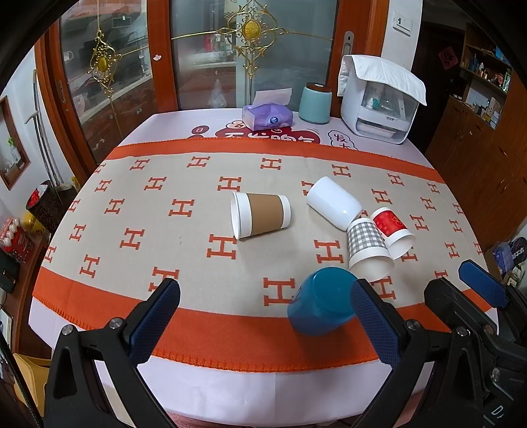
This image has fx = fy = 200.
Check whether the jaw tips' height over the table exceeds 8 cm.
Yes.

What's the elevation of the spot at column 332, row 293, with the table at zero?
Approx. 9.9 cm.

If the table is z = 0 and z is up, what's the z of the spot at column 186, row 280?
Approx. 0.0 cm.

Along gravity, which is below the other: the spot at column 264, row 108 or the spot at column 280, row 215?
The spot at column 280, row 215.

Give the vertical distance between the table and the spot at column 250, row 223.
Approx. 4.9 cm.

